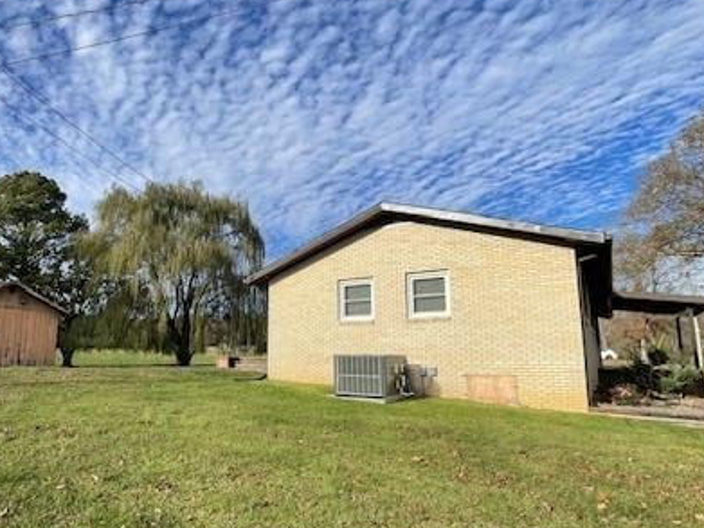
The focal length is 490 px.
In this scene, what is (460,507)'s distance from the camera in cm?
456

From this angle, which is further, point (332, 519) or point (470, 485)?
point (470, 485)

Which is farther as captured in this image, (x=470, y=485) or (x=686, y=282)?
(x=686, y=282)

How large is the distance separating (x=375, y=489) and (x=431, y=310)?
26.8ft

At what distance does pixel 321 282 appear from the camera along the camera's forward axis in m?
14.4

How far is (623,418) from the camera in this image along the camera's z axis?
10.5 meters

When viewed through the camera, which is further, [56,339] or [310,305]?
[56,339]

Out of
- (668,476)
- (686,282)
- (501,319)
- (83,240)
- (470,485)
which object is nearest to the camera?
(470,485)

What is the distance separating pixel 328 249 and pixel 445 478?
378 inches

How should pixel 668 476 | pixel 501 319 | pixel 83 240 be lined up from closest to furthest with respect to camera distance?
pixel 668 476 → pixel 501 319 → pixel 83 240

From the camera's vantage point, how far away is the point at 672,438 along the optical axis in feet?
28.4

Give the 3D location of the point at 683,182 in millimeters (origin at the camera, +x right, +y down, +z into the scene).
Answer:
(15065, -3638, 26493)

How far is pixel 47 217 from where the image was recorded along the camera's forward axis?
30396 millimetres

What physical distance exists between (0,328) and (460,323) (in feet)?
61.8

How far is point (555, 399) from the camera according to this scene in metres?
11.2

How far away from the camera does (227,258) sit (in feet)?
69.8

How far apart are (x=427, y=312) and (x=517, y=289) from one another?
213 cm

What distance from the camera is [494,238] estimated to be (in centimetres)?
1231

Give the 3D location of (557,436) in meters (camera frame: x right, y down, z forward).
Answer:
(3.03, 2.67, 8.07)

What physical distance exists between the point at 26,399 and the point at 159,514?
258 inches

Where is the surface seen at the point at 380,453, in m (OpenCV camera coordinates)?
(0.32, 2.42, 6.30)

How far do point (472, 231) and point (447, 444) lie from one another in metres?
6.61

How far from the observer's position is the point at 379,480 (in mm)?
5170
